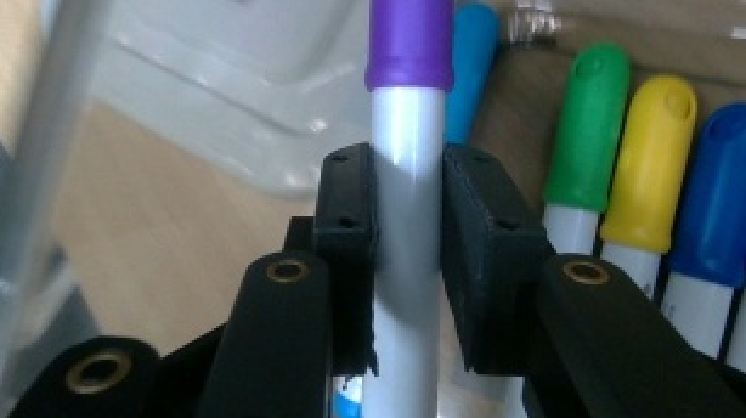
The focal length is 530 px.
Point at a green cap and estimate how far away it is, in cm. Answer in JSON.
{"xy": [598, 76], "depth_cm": 14.6}
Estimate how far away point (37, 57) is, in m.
0.242
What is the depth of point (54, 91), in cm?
23.6
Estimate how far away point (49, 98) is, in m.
0.237
